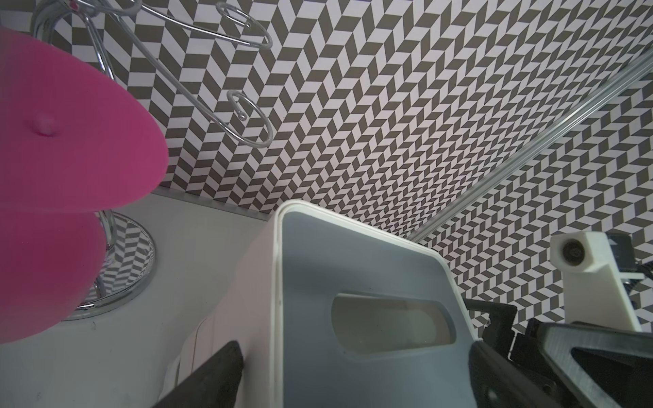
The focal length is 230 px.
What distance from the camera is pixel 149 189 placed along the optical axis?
10.2 centimetres

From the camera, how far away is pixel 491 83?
0.48m

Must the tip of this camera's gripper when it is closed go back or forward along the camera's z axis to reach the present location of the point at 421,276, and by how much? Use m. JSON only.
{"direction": "forward", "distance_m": 0.090}

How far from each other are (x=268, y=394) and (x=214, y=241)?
0.44 metres

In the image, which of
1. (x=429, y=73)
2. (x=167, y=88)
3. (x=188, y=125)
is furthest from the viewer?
(x=429, y=73)

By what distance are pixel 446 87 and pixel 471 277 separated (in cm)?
53.7

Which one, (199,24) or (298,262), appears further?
(199,24)

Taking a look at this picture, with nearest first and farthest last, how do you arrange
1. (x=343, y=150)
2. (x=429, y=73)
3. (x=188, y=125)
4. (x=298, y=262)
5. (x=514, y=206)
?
(x=298, y=262), (x=188, y=125), (x=429, y=73), (x=343, y=150), (x=514, y=206)

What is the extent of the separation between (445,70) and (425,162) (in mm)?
221

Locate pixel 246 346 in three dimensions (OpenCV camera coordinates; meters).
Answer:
(-0.048, 0.061, 0.114)

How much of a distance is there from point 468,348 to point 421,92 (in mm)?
428

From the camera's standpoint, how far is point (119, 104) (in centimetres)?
10.6

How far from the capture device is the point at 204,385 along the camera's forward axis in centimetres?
6.9

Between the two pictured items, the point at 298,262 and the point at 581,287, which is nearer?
the point at 298,262

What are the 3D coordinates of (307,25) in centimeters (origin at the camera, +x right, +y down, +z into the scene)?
(-4.8, -25.1, 32.2)

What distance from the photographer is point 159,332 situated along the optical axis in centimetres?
32.0

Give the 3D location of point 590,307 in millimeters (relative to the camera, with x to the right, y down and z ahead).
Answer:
(199, 68, 182)

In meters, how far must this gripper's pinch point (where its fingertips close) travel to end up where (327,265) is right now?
0.05

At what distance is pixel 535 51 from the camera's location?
45.0 cm

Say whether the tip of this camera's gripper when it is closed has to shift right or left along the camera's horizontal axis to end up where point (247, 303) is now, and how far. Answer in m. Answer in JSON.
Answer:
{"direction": "left", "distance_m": 0.054}

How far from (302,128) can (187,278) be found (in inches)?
12.63

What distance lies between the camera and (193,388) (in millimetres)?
67

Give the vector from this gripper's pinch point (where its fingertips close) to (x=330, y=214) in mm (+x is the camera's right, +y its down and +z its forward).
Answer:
(-8, -51, 62)

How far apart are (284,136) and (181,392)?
0.42 m

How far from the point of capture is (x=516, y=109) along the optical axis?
0.56m

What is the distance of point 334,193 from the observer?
0.60 metres

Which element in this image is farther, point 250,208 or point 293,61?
point 250,208
